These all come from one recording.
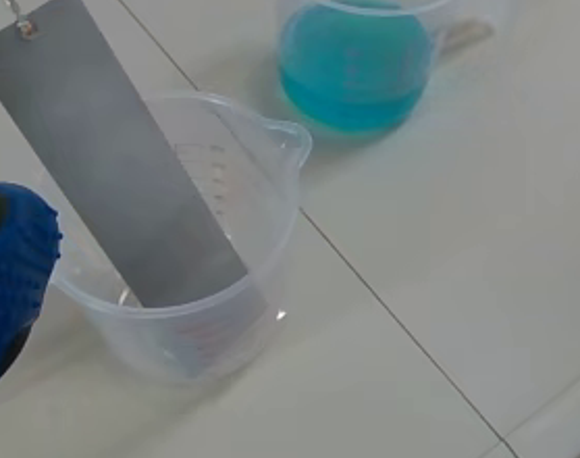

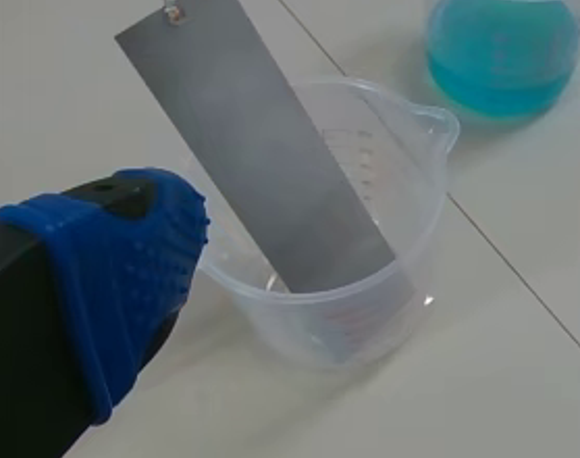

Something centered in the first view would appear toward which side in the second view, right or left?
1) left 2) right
2) right

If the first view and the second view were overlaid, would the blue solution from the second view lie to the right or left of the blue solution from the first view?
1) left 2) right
2) right

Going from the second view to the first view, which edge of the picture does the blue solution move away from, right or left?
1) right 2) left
1) right

